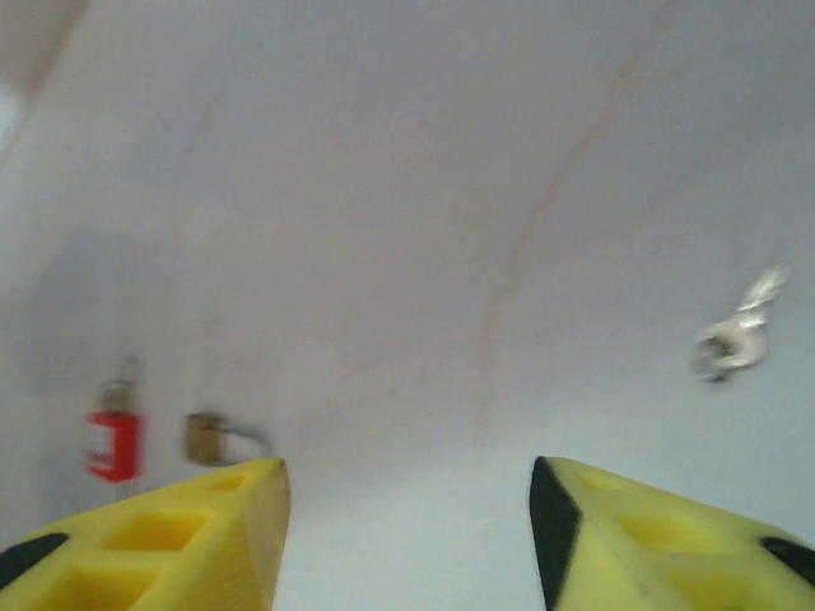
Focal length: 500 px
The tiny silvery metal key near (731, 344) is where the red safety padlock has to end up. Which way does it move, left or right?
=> right
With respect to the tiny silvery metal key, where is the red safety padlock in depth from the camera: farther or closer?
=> farther
